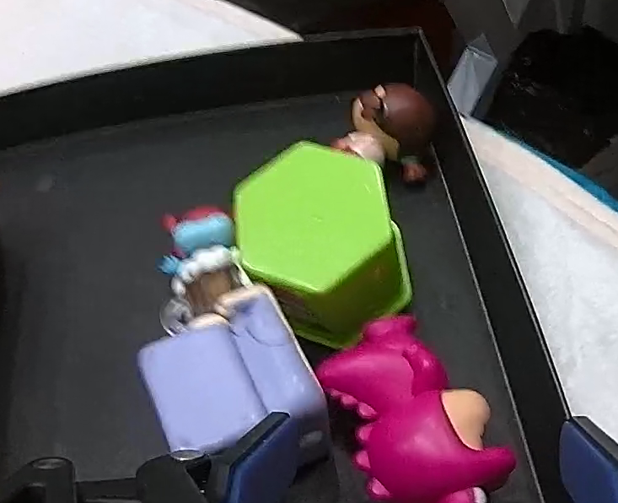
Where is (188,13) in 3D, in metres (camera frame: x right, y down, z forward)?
(-0.083, -0.153, 0.385)

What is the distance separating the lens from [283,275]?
0.579 feet

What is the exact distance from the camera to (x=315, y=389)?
0.161 metres

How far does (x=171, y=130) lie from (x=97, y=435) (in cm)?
15.4

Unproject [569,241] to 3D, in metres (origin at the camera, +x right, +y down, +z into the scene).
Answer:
(0.098, -0.004, 0.223)

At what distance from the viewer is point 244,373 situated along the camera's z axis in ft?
0.532

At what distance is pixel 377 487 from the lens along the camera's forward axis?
6.32 inches

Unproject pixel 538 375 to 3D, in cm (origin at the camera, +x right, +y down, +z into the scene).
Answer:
(6.7, 3.7, 17.3)

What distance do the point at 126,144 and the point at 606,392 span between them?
9.25 inches

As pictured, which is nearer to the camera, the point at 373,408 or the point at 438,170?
the point at 373,408

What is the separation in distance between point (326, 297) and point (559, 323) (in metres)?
0.086

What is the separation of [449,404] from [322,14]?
1.416ft

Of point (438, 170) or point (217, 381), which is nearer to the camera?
point (217, 381)

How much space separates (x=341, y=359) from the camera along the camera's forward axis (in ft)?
0.571

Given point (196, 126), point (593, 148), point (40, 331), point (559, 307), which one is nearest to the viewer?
point (559, 307)

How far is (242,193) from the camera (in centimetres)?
19.2

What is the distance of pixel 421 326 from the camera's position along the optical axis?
212mm

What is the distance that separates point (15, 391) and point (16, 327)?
29 millimetres

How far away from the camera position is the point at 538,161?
25.1cm

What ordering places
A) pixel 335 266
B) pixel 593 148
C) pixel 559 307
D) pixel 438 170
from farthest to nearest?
pixel 593 148 > pixel 438 170 > pixel 559 307 > pixel 335 266

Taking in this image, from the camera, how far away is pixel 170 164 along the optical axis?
0.280 meters

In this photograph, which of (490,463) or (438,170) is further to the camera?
(438,170)
